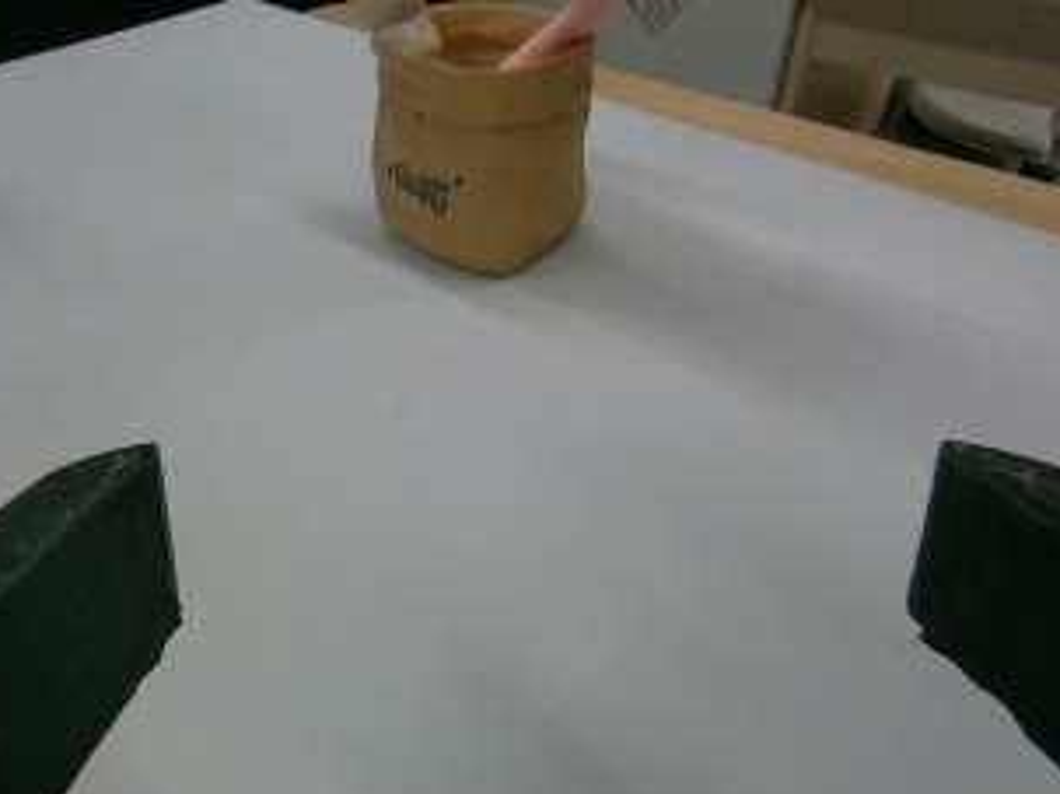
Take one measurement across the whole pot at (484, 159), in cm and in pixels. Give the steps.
Real span ≈ 7.5 cm
Edges: (375, 133), (581, 143)
Span in the image = √((581 - 375)² + (143 - 133)²) = 206 px
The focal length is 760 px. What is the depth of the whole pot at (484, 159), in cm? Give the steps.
Depth = focal length · real span / span in the image = 760 · 7.5 / 206 = 27.7 cm
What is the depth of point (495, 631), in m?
0.180
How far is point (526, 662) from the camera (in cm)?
17.4
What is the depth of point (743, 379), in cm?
24.4
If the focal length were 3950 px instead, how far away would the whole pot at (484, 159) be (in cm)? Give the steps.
Depth = focal length · real span / span in the image = 3950 · 7.5 / 206 = 143.8 cm
